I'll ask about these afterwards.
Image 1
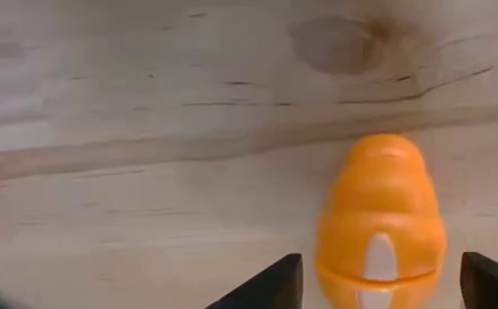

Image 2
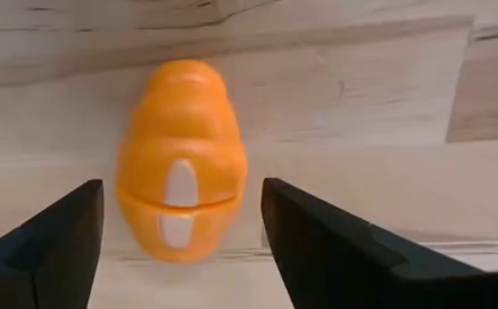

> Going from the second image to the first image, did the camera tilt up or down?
Up.
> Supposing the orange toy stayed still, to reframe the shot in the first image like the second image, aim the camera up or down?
Down.
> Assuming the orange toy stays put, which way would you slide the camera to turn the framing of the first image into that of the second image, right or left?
Right.
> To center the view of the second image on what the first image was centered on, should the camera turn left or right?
Left.
